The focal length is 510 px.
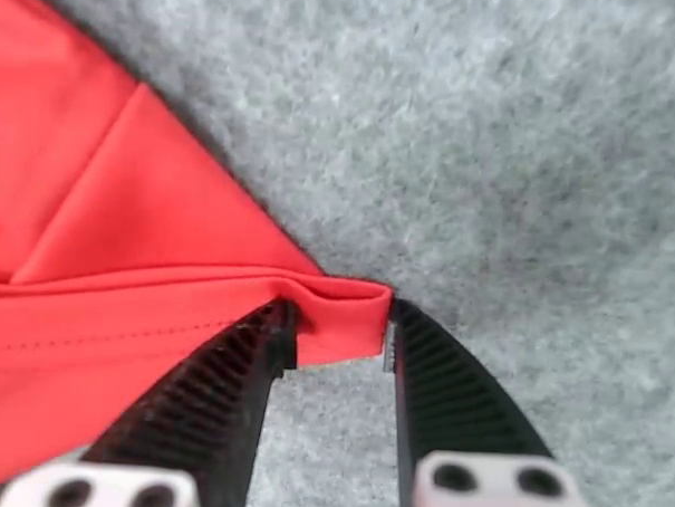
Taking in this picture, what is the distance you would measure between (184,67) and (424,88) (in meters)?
0.044

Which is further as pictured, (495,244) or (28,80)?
(495,244)

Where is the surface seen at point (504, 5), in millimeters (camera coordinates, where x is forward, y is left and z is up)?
(85, -28, 42)

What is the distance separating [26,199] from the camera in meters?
0.099

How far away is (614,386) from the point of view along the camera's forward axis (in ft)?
0.434

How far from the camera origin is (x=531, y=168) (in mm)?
101

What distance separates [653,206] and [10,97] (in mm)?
125

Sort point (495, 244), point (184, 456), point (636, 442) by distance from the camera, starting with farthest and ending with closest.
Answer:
point (636, 442), point (495, 244), point (184, 456)

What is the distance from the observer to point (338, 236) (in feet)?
0.364

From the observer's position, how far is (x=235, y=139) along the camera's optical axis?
0.100 meters

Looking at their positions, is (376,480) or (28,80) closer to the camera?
(28,80)

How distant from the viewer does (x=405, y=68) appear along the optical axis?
0.092 meters

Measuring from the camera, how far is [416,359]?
0.340 feet

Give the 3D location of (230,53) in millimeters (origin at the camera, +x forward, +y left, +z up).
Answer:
(91, 19, 36)

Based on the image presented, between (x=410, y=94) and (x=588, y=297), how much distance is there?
63 millimetres

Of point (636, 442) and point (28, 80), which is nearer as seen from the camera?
point (28, 80)

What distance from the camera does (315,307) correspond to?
118mm

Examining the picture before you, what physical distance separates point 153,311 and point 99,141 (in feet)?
0.134

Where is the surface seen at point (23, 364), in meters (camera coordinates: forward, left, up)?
(0.120, 0.074, -0.026)

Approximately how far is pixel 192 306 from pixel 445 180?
63 millimetres

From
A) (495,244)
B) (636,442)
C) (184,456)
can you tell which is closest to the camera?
(184,456)

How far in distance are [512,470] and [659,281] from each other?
64mm

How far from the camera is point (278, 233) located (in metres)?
0.110
